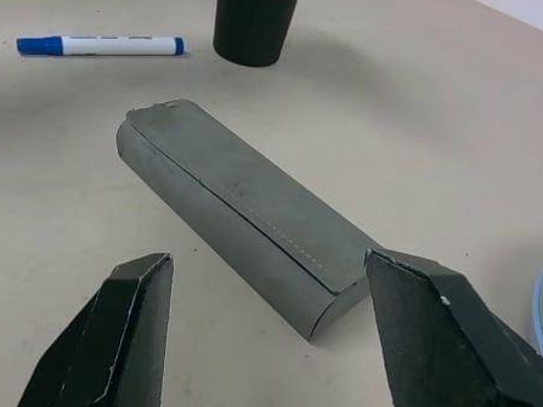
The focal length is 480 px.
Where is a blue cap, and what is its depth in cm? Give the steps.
Position in the image: (29, 46)
Edge pixels: (17, 46), (61, 46)
Size in pixels = 61 − 17 = 44 px
True size ≈ 3.1 cm
Depth = focal length × true size / size in pixels = 480 × 3.1 / 44 = 33.8 cm
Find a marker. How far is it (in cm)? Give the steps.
Position in the image: (58, 44)
Edge pixels: (17, 46), (184, 46)
Size in pixels = 184 − 17 = 167 px
True size ≈ 12.9 cm
Depth = focal length × true size / size in pixels = 480 × 12.9 / 167 = 37.1 cm
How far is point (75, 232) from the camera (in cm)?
22.9
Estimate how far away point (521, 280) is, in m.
0.258
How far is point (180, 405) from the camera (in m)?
0.174
